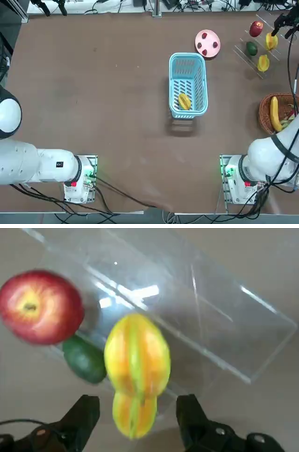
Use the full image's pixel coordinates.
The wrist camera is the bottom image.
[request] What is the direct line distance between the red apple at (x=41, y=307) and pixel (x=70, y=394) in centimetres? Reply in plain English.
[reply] Approximately 24.6 cm.
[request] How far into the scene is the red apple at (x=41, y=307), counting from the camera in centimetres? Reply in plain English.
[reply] It's about 17.0 cm away.
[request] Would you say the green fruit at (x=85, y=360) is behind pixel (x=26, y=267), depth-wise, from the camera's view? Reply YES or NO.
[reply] NO
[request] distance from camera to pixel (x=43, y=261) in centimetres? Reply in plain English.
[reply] About 31.3 cm from the camera.
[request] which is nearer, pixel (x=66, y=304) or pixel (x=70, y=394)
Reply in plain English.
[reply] Looks like pixel (x=66, y=304).
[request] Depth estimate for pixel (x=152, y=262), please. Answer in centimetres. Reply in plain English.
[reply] Approximately 31.3 cm.
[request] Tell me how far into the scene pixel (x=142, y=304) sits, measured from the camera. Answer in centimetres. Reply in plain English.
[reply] About 32.7 cm.
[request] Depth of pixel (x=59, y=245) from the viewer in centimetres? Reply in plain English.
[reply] The camera is 30.8 cm from pixel (x=59, y=245).
